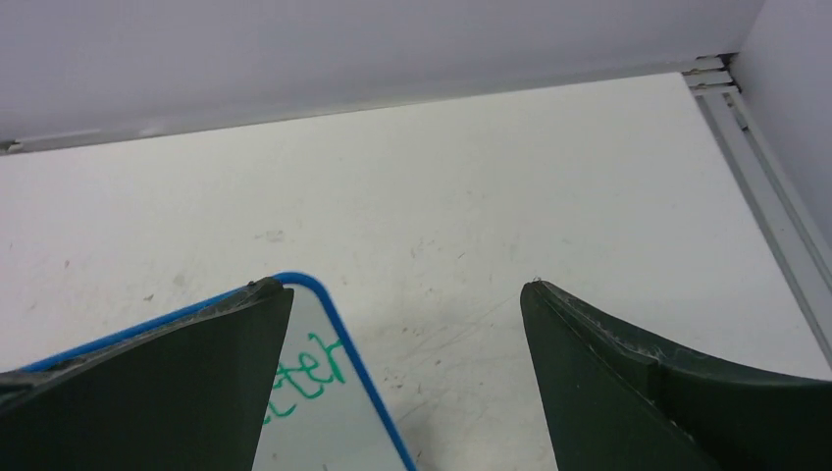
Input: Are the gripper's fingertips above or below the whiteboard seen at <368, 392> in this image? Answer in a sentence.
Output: In the image, the gripper's fingertips are above the whiteboard seen at <368, 392>.
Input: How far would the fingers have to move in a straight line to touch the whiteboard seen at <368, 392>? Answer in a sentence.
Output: From the end effector fingertips to the whiteboard seen at <368, 392> it is 13.3 cm.
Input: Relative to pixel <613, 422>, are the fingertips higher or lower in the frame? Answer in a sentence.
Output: In the frame, the fingertips appear higher than pixel <613, 422>.
